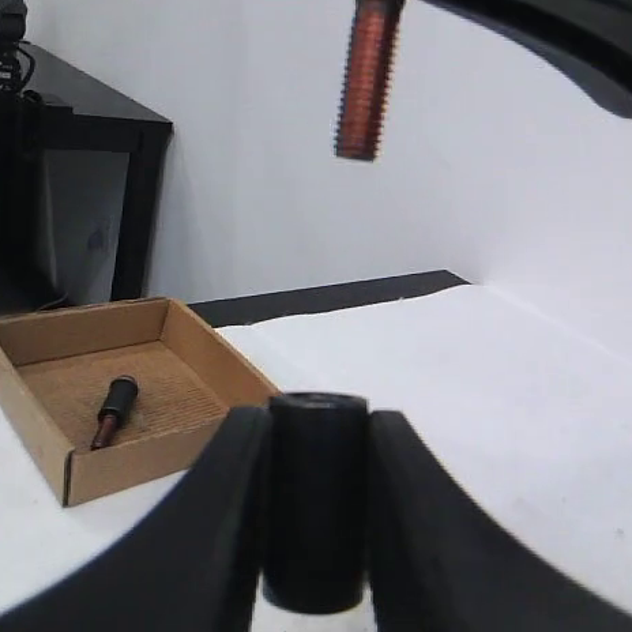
width of the cardboard box in scene (inches): 6.3
the cardboard box/the black sleeve closer to camera: black sleeve
Distance (the cardboard box at x=146, y=452, the black sleeve at x=315, y=529) (inches): 12.7
